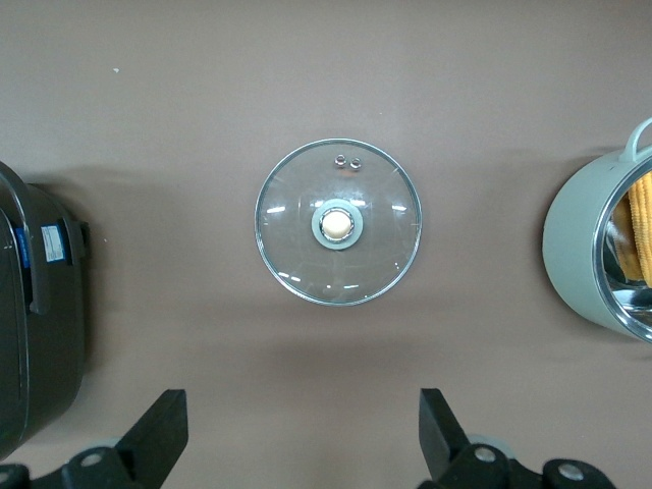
How far away from the viewer does the point at (158, 284) sit? Reply in plain English.
=> From the viewpoint of this photo, the point at (158, 284) is 23.2 inches away.
the depth at the point at (351, 86)? Reply in plain English.
=> The scene depth at the point at (351, 86) is 21.7 inches.
The point at (443, 264) and the point at (51, 163): distance? Reply in plain English.
=> A straight line from the point at (443, 264) to the point at (51, 163) would be 23.4 inches long.
I want to know how far the point at (51, 163) is from the camera. Reply in plain English.
=> Looking through the camera, the point at (51, 163) is about 22.6 inches away.
Judge whether the point at (230, 386) lies more than 10 inches away from the camera.
=> yes
distance camera the point at (536, 89)
Reply in plain English.
=> From the look of it, the point at (536, 89) is 21.4 inches from the camera.
